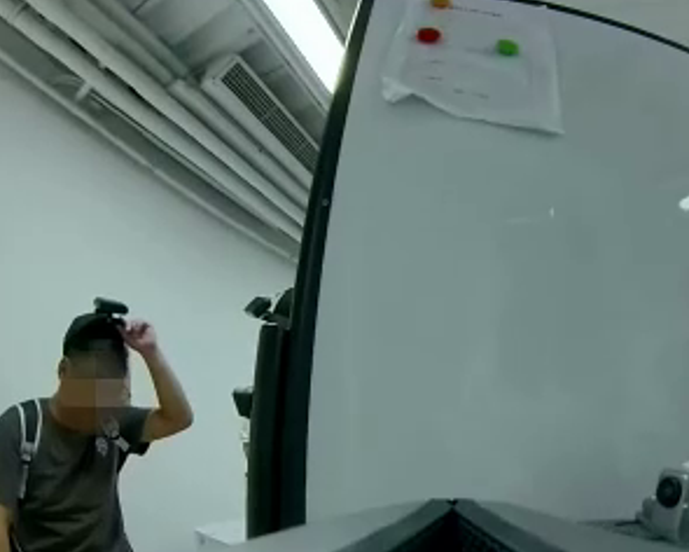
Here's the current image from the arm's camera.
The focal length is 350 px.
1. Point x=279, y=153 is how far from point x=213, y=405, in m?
They're about 1.520 metres apart.
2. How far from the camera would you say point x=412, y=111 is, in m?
I'd estimate 0.388 metres.
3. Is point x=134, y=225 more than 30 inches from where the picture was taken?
Yes.
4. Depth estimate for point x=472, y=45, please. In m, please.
Roughly 0.439 metres from the viewpoint.
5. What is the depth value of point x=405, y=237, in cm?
Somewhere near 32.0 centimetres.
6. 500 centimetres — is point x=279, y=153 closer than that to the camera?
Yes.
